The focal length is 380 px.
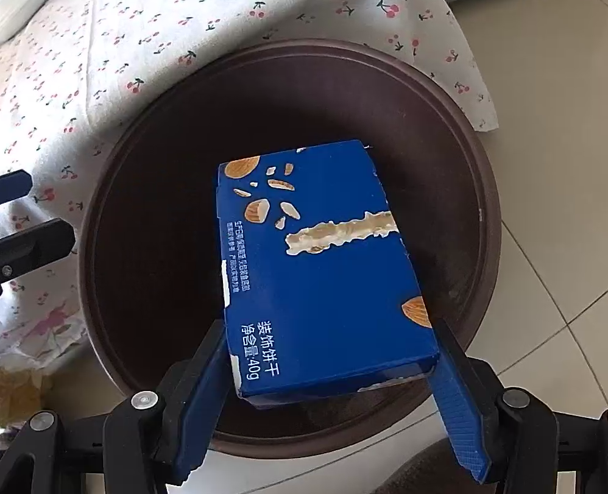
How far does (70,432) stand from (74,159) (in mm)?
218

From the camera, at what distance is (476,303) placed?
152 mm

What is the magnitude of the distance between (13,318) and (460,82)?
0.51m

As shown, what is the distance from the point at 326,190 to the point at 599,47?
723 mm

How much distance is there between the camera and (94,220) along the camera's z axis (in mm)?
231

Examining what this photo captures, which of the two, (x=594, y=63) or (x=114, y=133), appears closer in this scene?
(x=114, y=133)

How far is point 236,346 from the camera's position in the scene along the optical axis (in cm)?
10.1

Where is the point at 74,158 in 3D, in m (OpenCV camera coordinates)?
(-0.164, -0.061, 0.225)

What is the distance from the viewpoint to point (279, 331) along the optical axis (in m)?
0.10

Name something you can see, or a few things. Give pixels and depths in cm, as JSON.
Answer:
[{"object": "blue biscuit box", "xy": [321, 265], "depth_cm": 11.4}]

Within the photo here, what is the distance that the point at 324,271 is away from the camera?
0.370ft

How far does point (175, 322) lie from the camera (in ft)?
0.94

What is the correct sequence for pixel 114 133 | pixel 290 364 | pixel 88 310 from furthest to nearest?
pixel 114 133 > pixel 88 310 > pixel 290 364

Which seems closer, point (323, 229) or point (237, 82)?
point (323, 229)

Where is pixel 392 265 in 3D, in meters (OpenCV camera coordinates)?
(0.027, 0.006, 0.112)

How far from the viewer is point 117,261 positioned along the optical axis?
24.8cm

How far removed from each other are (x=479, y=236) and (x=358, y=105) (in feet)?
0.47

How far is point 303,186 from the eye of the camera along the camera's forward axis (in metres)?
0.13
